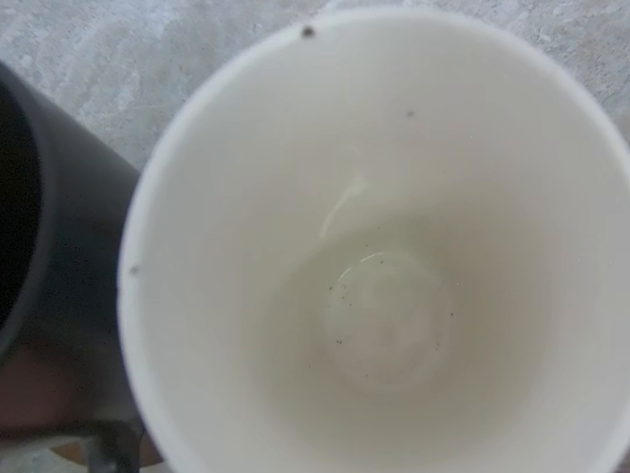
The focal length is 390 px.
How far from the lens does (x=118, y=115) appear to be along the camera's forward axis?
22.3cm

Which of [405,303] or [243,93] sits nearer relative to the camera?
[243,93]

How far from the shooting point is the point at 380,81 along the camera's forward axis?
78 millimetres

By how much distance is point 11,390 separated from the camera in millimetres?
80

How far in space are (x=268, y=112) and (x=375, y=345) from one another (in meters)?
0.099

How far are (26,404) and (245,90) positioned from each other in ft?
0.223

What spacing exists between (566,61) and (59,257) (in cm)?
22.0

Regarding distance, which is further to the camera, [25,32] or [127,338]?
[25,32]

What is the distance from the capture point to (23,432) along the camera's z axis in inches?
3.56

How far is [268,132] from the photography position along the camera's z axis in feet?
0.263

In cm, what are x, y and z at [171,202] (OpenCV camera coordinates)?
(-2.2, -0.5, 7.1)

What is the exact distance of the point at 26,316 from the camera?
0.078 meters

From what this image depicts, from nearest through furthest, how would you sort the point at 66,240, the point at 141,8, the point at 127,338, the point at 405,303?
the point at 127,338 → the point at 66,240 → the point at 405,303 → the point at 141,8

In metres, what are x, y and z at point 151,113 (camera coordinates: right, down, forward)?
(-0.076, -0.055, 0.220)

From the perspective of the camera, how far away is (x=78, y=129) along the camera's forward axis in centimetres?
10.0

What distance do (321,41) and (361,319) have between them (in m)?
0.103

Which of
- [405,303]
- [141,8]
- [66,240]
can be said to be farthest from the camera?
[141,8]

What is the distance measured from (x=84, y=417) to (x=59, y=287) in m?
0.040

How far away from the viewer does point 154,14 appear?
0.238 m

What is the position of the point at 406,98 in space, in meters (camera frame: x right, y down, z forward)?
(0.019, -0.026, 0.079)

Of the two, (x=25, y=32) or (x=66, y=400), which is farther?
(x=25, y=32)

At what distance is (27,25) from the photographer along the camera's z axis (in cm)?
24.9
